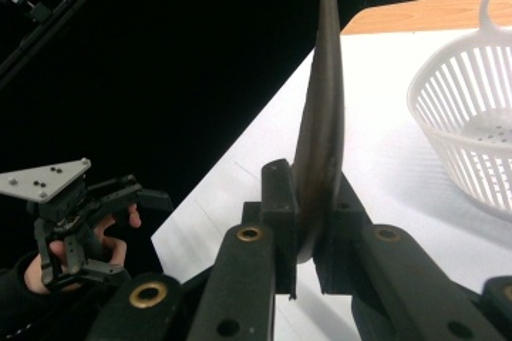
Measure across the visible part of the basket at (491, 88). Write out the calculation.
Physical size ≈ 13.5 cm
Opposite edges: (489, 19), (489, 206)
Size in pixels = 206 - 19 = 187 px
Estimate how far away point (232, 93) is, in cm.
120.1
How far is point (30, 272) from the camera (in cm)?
36.7
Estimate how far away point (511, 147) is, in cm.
16.7
